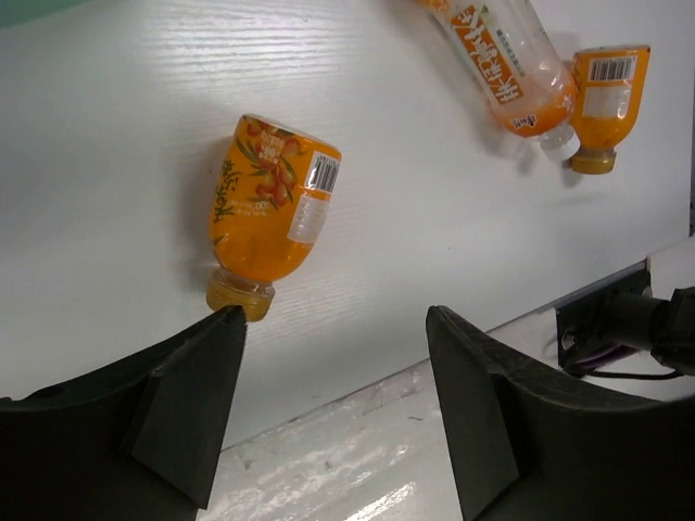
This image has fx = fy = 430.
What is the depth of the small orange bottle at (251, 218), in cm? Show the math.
Actual size: about 6.1 cm
Endpoints: (212, 206), (317, 239)
Size in pixels = sqrt((317 - 212)^2 + (239 - 206)^2) = 110 px
Distance from the camera = focal length * actual size / size in pixels = 430 * 6.1 / 110 = 23.8 cm
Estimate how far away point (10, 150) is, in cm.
21.6
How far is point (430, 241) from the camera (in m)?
0.369
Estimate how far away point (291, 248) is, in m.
0.239
